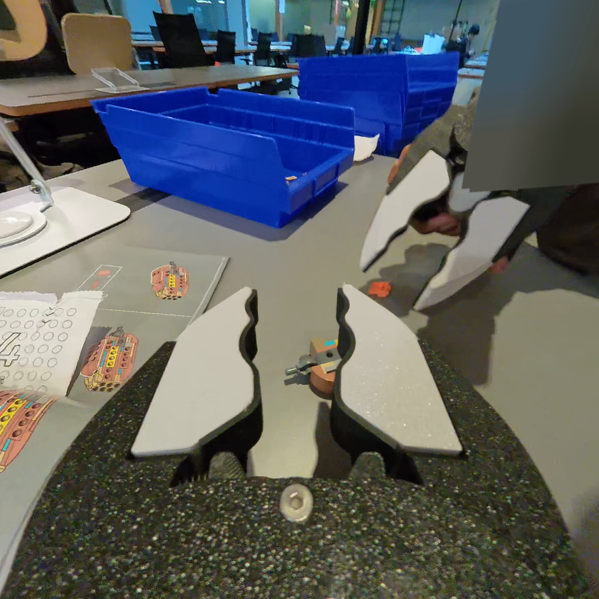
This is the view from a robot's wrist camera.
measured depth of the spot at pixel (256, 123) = 49 centimetres
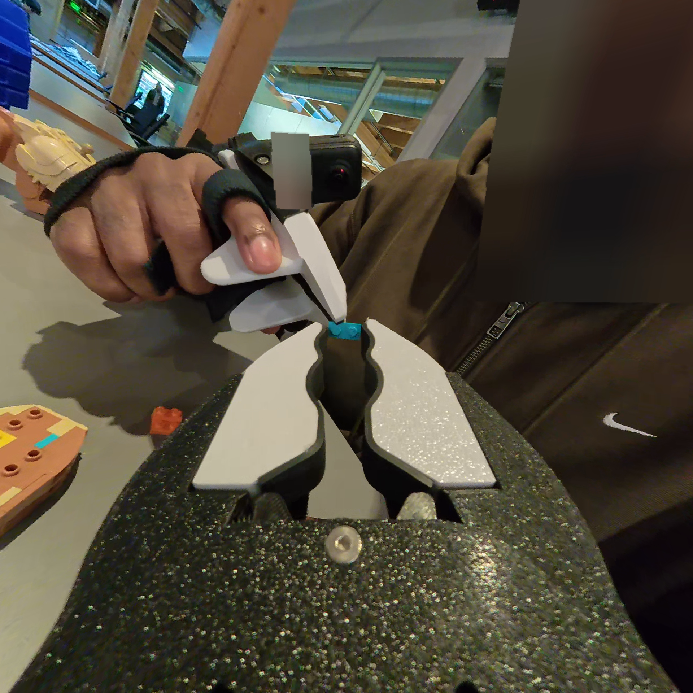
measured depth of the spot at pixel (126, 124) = 350 centimetres
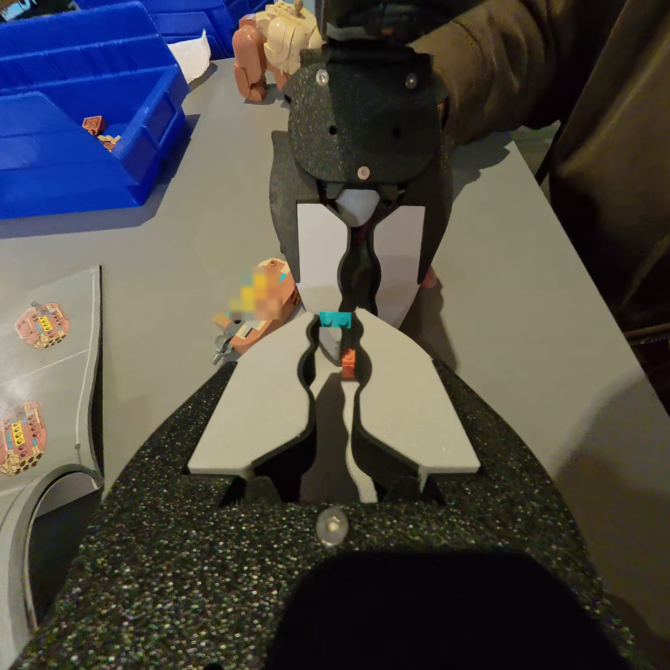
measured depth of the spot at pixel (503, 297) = 20 centimetres
